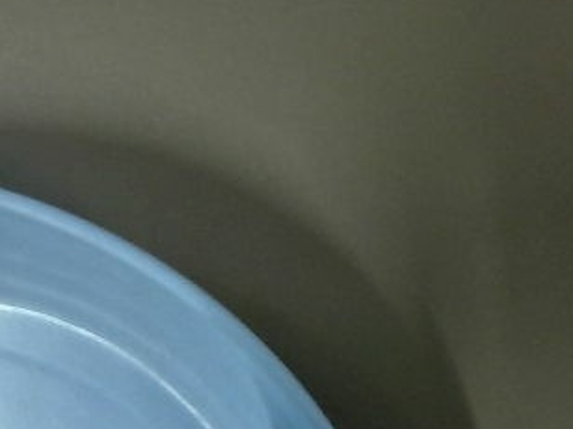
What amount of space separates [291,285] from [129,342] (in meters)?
0.033

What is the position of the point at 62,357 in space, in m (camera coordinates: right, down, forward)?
(-0.045, 0.029, 0.175)

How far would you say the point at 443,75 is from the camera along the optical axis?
16.1cm

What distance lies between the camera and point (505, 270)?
0.165 metres

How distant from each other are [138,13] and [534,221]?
0.278 ft

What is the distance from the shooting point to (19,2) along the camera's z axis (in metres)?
0.170

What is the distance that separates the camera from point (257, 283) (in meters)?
0.172

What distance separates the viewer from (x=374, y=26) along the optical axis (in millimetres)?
161

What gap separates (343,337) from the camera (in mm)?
172

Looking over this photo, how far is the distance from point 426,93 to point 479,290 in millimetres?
39

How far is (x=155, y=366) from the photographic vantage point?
0.557ft

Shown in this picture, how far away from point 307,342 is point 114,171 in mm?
51

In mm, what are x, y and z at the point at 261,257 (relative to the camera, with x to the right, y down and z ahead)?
(-5, 9, 171)

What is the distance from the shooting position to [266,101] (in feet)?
0.545

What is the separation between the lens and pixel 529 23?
15.7 centimetres

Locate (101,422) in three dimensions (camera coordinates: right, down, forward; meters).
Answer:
(-0.038, 0.043, 0.178)

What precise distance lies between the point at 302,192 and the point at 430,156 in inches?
1.00
